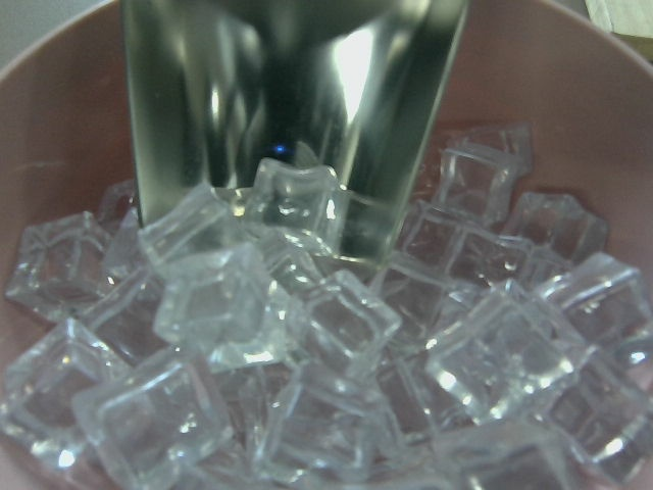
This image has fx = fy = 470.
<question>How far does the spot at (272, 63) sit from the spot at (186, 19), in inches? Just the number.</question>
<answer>1</answer>
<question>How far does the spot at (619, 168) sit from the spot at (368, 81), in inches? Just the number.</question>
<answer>4</answer>
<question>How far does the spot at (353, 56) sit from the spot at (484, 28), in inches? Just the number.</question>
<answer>2</answer>
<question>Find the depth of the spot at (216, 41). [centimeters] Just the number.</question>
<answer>13</answer>
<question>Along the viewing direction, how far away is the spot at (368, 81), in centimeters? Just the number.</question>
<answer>14</answer>
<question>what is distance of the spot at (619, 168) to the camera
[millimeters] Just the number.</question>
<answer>156</answer>
